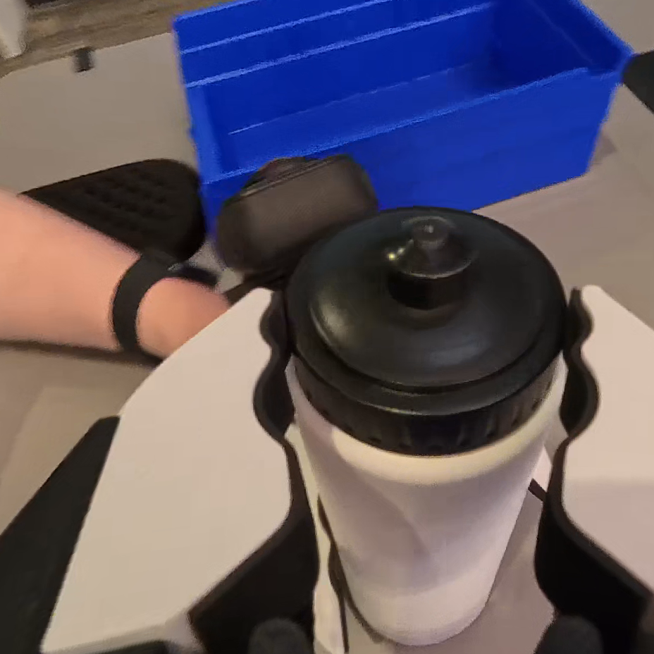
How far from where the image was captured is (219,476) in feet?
0.276

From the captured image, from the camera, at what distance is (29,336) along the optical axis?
1.320 ft

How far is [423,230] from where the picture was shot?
12.2 cm

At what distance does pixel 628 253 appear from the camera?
367 mm

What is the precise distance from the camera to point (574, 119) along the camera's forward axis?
0.365 metres

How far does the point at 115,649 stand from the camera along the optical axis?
0.214ft

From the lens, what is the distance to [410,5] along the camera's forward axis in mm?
487

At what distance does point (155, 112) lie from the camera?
0.592 metres

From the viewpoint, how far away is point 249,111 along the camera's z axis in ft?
1.744
